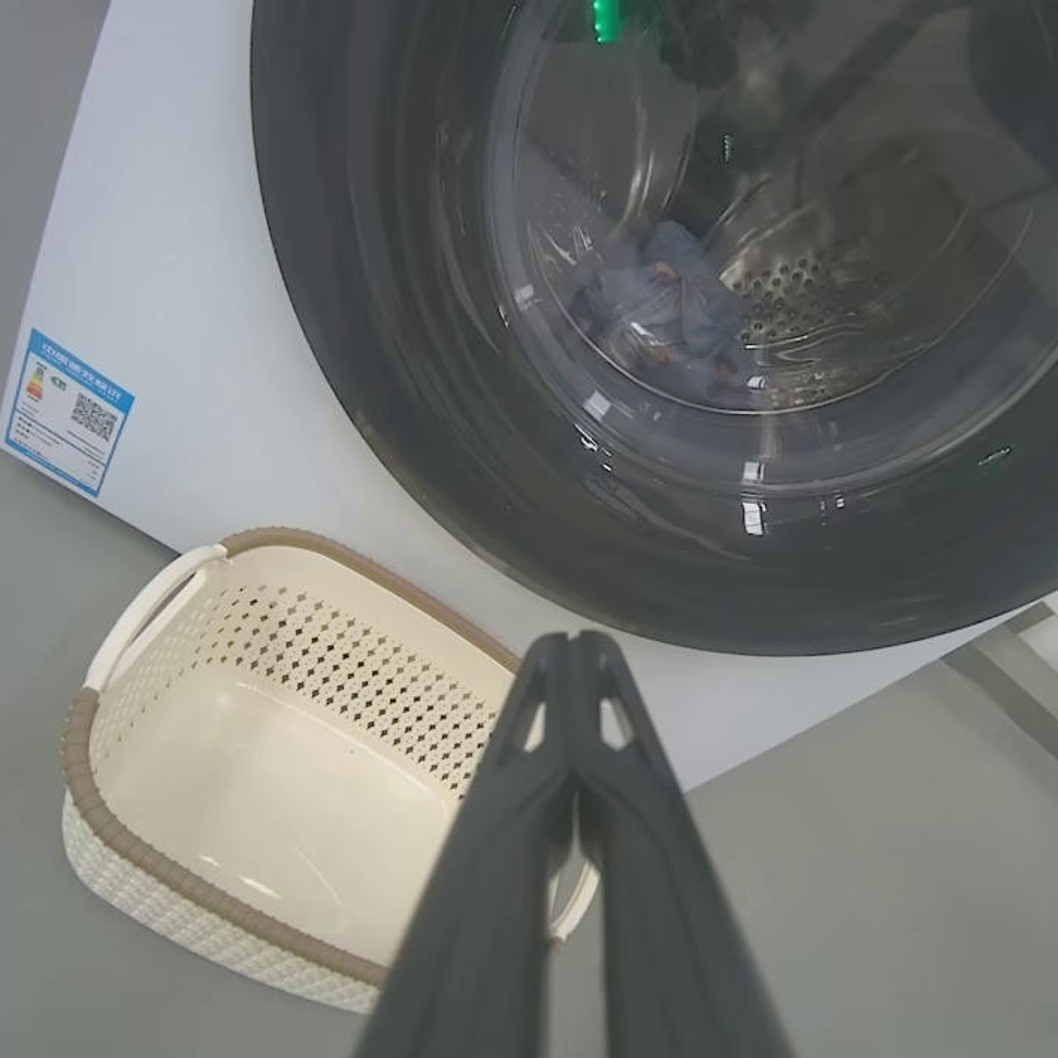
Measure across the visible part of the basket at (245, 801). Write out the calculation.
True size ≈ 22.9 cm
Edge pixels: (183, 944), (354, 554)
Size in pixels = √((354 − 183)² + (944 − 554)²) = 426 px
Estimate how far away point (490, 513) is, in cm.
40.1
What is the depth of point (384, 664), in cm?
52.1
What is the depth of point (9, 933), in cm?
36.0
